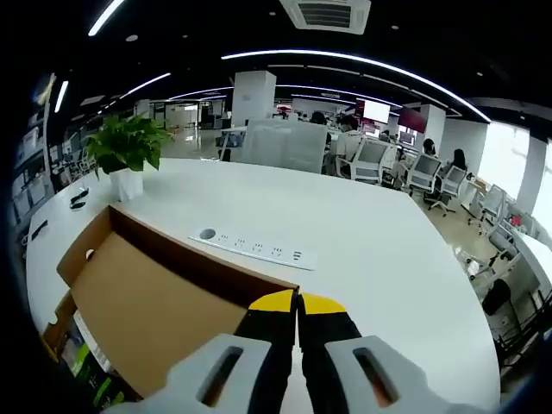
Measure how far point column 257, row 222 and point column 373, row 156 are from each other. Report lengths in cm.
about 207.8 centimetres
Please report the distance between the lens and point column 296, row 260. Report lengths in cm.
about 35.2 centimetres
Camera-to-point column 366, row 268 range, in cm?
about 34.4 centimetres
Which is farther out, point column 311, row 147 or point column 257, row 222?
point column 311, row 147
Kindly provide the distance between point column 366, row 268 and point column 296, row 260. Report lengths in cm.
about 14.9 centimetres
